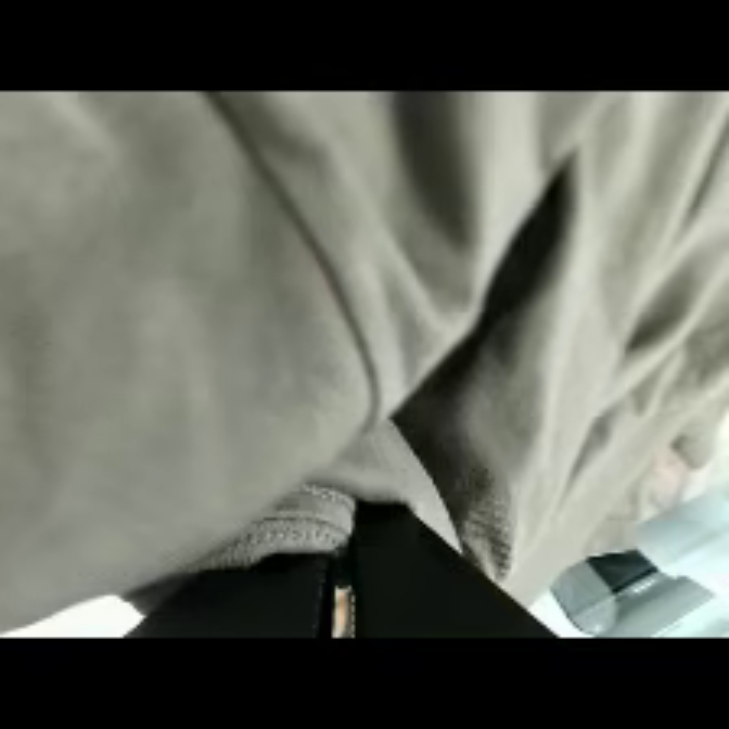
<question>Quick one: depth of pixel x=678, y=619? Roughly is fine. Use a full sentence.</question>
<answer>The camera is separated from pixel x=678, y=619 by 47 cm.</answer>
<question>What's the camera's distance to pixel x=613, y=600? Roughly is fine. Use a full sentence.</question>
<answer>Pixel x=613, y=600 is at a depth of 44 cm.</answer>
